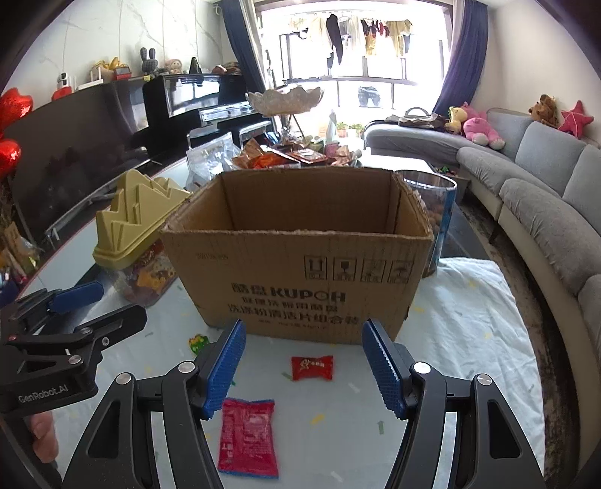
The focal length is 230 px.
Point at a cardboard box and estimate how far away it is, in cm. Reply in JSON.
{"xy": [305, 253], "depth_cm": 16.4}
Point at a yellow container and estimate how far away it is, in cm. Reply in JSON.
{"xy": [130, 252], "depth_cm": 25.1}
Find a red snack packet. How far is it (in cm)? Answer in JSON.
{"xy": [247, 452], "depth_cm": 14.6}
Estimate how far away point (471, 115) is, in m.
1.526
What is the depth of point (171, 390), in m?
0.059
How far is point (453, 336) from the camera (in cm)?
23.1
